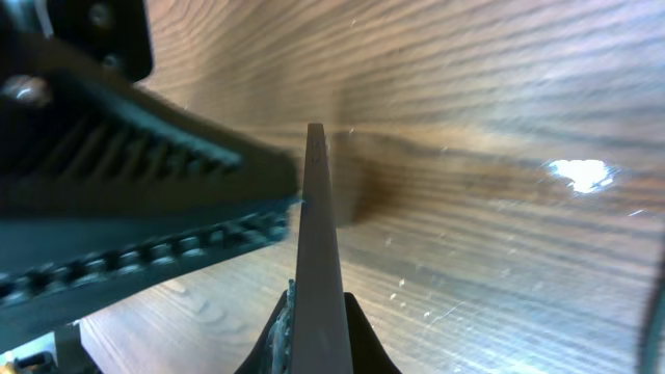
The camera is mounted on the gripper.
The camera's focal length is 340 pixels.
distance from camera to the spot at x=427, y=41 (millimetres) = 160
range to the spot at x=474, y=224 (millimetres) = 155
the spot at x=408, y=75 depth (millimetres) = 168
depth to the spot at x=460, y=38 (millimetres) = 150
sensor-to-spot at x=214, y=96 distance (millimetres) = 276
the spot at x=582, y=122 range from camera (millimetres) = 126
